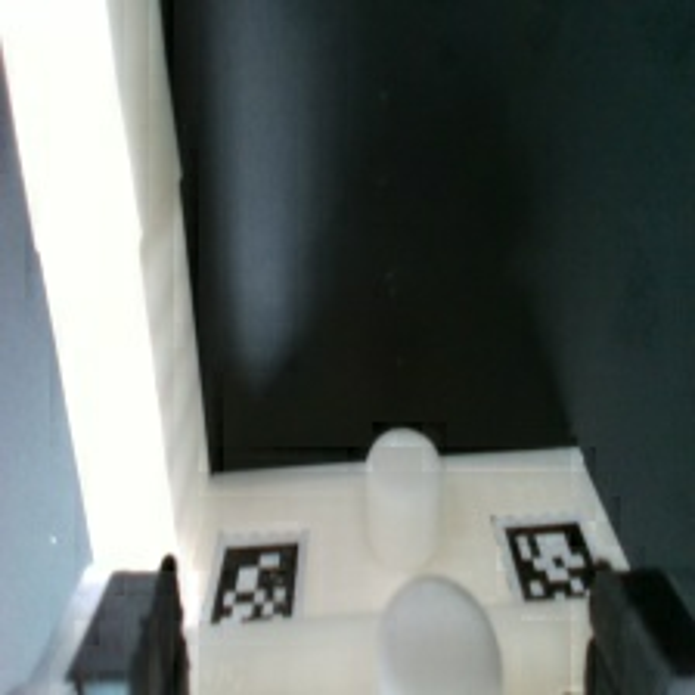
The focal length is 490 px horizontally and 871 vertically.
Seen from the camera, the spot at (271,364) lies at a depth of 14 cm.
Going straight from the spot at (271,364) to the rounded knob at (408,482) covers 5 cm.
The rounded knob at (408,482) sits 11 cm from the camera.
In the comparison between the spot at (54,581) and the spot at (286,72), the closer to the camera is the spot at (286,72).
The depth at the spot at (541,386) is 15 cm.
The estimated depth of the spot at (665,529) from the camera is 16 cm.
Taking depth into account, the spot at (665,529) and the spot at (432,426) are 8 cm apart.
